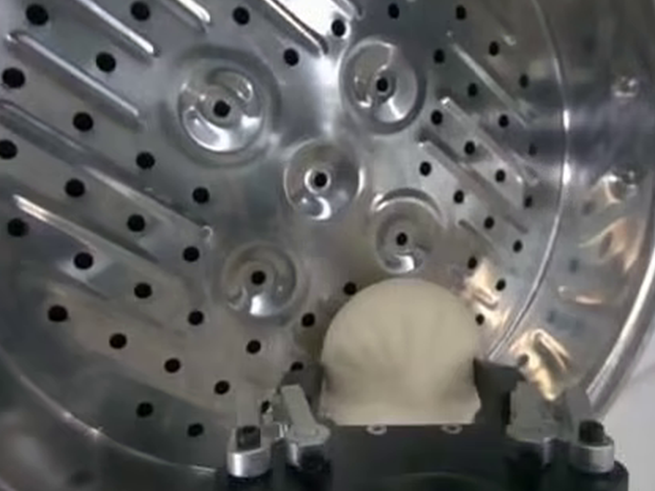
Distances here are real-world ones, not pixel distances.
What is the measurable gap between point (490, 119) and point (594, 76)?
0.052 m

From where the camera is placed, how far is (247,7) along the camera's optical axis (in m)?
0.212

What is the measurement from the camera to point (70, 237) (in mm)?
206

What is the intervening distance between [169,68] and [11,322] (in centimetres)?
11.2

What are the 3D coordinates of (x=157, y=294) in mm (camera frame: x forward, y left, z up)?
(221, 69, -20)

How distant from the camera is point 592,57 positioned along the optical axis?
23.7 cm

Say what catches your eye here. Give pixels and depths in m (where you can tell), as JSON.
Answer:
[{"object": "perforated tray", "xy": [187, 196], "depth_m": 0.218}, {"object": "baozi", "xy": [398, 352]}]

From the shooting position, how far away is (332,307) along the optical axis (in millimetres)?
248

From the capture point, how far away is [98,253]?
210 millimetres

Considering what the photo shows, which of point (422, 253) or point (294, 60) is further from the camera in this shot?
point (422, 253)

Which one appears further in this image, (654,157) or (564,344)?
(564,344)

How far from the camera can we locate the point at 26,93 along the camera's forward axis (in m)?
0.193

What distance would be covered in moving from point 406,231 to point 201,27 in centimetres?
12.5

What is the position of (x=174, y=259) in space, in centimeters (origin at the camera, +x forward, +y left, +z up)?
(22.1, 6.2, -0.6)

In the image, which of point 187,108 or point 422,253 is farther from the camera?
point 422,253

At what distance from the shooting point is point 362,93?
23.4 centimetres

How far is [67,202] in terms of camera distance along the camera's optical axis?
204 millimetres

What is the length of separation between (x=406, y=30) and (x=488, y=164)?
0.077 meters
